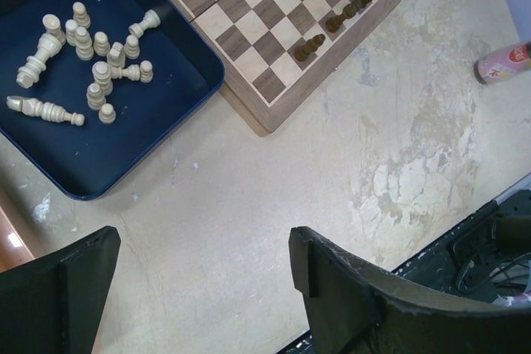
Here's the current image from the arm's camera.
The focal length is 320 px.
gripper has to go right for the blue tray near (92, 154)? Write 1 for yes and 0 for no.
0
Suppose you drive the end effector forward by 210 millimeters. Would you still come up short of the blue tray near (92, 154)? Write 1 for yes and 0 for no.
0
